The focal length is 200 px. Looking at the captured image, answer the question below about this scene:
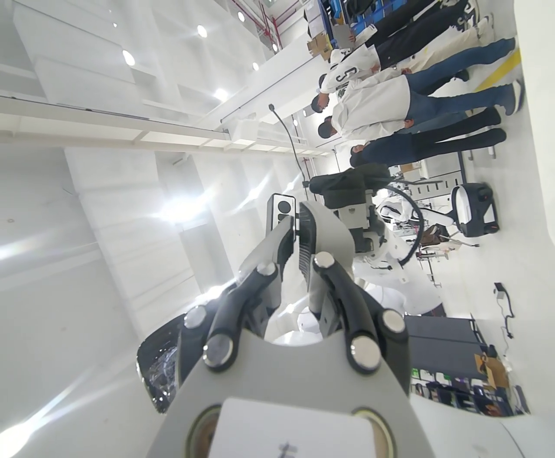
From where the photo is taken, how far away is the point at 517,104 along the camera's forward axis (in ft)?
5.001

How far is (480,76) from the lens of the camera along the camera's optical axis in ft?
6.668

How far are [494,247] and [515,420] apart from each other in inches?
131.54

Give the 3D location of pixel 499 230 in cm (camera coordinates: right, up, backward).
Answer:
(250.3, -19.9, -236.2)

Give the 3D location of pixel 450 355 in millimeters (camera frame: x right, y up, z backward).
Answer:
(3470, -3130, -4290)

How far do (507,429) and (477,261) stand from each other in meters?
4.254

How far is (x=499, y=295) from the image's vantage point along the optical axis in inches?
104.47

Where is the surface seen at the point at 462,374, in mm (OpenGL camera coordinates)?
(3462, -3298, -3962)

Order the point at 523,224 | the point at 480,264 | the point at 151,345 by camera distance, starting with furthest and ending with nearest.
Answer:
the point at 480,264
the point at 523,224
the point at 151,345

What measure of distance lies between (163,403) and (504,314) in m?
4.067

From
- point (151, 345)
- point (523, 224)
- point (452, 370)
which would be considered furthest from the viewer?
point (452, 370)

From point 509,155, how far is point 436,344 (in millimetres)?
4718

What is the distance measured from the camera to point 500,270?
8.381ft

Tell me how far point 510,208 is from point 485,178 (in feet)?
1.870

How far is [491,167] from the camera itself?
2.214 m

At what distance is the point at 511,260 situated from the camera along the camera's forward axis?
87.03 inches

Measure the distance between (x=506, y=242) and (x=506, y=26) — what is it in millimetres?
2104

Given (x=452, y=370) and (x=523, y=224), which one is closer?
(x=523, y=224)

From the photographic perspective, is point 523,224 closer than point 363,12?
Yes

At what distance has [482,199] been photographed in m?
2.334

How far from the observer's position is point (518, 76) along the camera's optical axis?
1.477 meters

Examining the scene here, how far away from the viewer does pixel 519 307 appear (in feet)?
7.365
